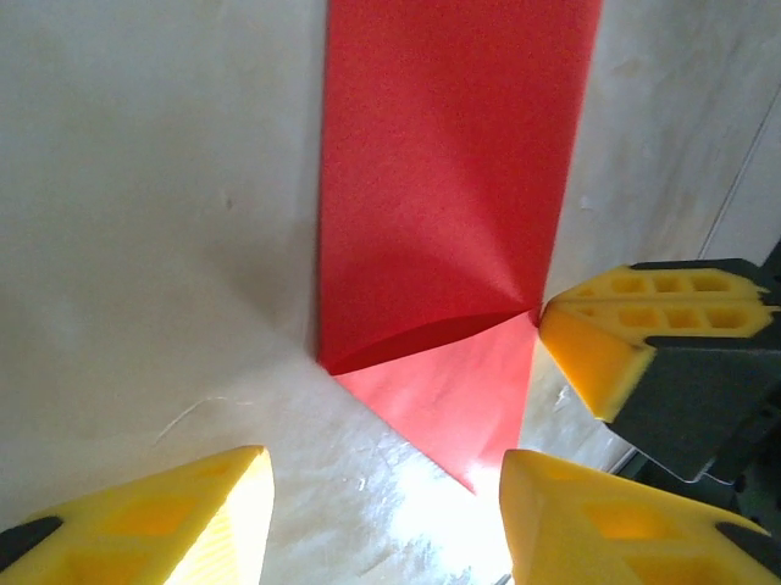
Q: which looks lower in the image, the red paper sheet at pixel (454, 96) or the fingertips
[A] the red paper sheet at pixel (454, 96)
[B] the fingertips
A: B
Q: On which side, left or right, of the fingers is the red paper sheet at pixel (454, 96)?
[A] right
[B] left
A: A
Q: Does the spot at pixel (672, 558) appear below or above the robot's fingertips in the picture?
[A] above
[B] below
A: B
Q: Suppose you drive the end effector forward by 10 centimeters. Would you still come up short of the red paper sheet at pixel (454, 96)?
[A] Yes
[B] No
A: B
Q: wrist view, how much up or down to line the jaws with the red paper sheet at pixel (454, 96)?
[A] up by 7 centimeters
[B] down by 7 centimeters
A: A
